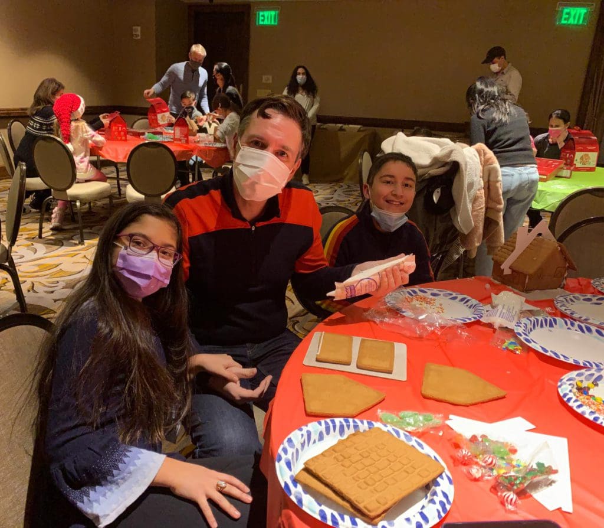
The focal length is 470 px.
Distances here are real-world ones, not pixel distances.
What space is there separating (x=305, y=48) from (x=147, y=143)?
542 cm

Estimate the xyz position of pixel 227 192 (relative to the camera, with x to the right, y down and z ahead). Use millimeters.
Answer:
(-244, -234, 1539)

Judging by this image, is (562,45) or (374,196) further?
(562,45)

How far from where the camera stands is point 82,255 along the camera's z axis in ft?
13.3

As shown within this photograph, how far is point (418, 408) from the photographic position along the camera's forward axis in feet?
3.38

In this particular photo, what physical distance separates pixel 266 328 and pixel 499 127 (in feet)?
7.96

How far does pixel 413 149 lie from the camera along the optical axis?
8.70 feet

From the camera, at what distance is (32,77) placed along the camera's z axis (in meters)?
6.90

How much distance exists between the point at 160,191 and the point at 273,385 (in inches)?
117

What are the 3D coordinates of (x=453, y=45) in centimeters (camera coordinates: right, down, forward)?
(244, -350, 750)

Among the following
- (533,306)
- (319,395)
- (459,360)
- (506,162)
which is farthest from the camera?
(506,162)

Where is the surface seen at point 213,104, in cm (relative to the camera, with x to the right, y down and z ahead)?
(-105, -188, 551)

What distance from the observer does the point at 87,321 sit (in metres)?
1.05

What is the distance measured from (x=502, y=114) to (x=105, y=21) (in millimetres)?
7652

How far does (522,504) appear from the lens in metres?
0.79

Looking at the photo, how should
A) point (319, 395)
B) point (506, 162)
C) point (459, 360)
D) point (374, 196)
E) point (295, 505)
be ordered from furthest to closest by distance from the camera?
1. point (506, 162)
2. point (374, 196)
3. point (459, 360)
4. point (319, 395)
5. point (295, 505)

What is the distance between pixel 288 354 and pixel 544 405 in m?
0.83

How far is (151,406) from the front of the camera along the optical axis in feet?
3.77

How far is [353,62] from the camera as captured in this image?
8.10 metres

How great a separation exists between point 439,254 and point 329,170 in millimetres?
5030

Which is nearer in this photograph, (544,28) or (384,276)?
(384,276)

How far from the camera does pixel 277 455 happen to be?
2.75ft

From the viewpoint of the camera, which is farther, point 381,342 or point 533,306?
point 533,306
